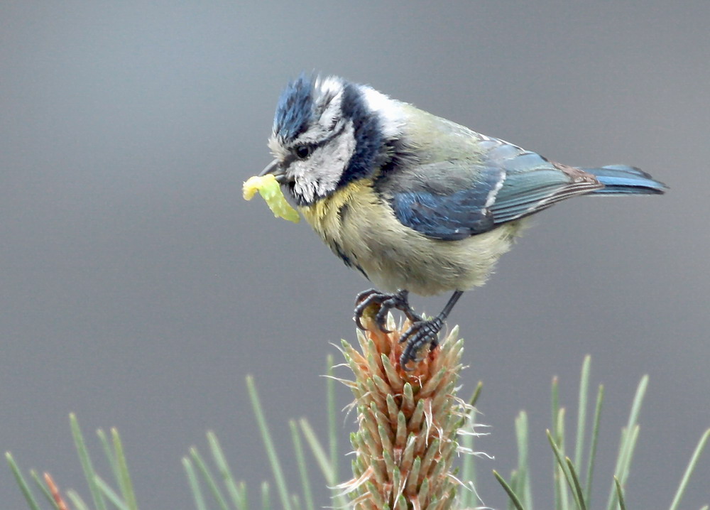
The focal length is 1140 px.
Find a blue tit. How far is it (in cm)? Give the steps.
Pixel: (414, 194)
Edges: (275, 157), (662, 191)
Size in the image = sqrt((662 - 275)**2 + (191 - 157)**2) = 388 px
True size ~ 10.7 cm
Depth = focal length * true size / size in the image = 1140 * 10.7 / 388 = 31.4 cm
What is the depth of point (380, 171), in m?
0.315
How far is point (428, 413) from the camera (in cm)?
23.0
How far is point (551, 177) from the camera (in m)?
0.339
